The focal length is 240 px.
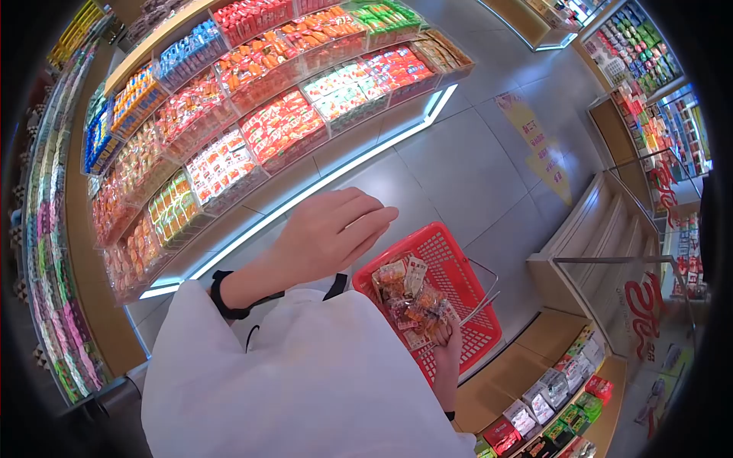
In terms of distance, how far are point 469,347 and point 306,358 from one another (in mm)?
713

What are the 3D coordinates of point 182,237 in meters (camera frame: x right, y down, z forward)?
(-0.705, 0.027, 0.736)

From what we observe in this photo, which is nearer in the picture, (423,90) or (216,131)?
(216,131)

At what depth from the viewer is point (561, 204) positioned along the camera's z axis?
1.734 metres

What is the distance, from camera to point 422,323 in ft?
2.794

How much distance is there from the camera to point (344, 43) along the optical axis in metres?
0.646

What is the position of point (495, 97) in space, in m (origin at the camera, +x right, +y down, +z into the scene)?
(1.269, -1.246, 1.677)

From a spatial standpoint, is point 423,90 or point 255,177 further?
point 423,90

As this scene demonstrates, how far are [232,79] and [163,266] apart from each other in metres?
0.852

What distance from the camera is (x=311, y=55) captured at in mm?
639

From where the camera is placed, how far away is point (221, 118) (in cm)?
64.7

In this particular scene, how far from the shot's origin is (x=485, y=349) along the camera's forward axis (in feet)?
2.094

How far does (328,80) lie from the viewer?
0.784 meters

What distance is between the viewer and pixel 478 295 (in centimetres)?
66.2

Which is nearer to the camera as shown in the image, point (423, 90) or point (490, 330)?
point (490, 330)

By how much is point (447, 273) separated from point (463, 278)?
0.094m

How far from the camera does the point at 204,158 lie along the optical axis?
2.353ft

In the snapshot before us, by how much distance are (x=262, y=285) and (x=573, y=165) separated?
3373 millimetres

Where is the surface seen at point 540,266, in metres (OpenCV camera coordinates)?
(1.350, 0.270, 1.365)

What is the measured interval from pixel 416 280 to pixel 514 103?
82.84 inches

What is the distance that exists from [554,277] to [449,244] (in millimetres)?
1341
